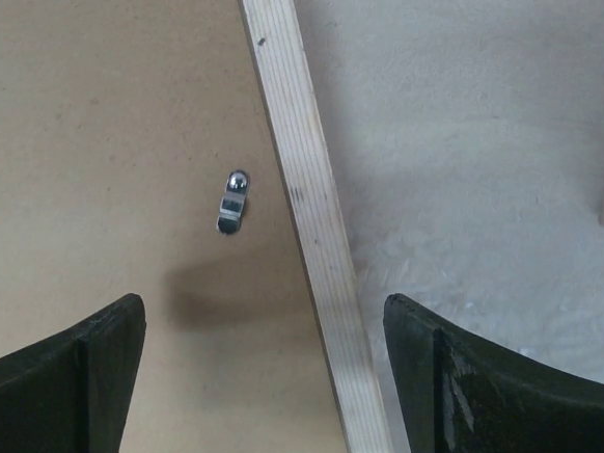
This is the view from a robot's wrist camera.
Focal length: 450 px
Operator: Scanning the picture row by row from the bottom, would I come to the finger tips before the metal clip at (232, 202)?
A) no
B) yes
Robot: B)
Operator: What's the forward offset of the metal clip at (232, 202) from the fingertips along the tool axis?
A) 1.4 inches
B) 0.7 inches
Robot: A)
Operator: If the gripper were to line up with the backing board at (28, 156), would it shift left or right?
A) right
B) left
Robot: B)
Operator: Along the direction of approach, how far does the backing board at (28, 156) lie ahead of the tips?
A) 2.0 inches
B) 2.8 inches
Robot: A)
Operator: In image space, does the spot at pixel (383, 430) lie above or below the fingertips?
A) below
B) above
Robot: A)
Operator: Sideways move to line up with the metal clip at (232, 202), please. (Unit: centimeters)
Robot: 1.1 centimeters left.
